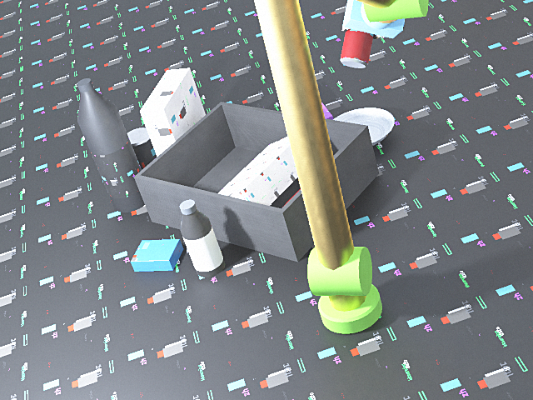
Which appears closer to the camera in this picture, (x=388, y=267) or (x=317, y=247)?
(x=317, y=247)

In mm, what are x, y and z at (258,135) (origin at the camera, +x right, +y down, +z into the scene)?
(-18, -145, 2255)

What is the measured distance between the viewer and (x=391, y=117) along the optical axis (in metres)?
2.217

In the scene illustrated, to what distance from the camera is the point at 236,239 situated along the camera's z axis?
2.018m

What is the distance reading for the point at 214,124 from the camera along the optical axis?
2.263 m

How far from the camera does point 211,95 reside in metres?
2.581

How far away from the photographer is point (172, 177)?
2189 millimetres

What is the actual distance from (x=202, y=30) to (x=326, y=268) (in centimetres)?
140.6

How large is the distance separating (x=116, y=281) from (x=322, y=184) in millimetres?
616

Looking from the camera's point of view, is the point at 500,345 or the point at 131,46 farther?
the point at 131,46

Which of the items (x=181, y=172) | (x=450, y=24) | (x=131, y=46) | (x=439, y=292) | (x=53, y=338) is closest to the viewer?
(x=439, y=292)

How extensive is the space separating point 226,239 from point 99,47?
1187 millimetres

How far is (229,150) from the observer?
2.319 metres

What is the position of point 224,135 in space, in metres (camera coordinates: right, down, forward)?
(-0.096, -0.147, 2.296)

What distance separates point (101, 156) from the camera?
2151mm

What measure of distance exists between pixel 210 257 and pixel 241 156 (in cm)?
41.5

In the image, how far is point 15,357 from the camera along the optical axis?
75.57 inches
